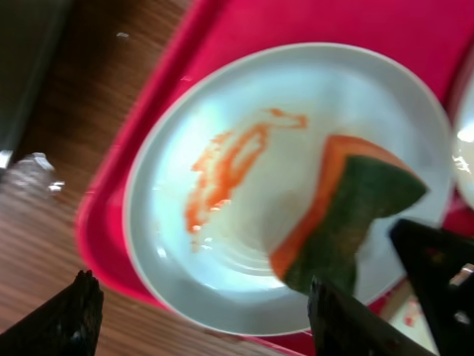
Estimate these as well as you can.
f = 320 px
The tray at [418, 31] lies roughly 16.8 cm from the fingertips.
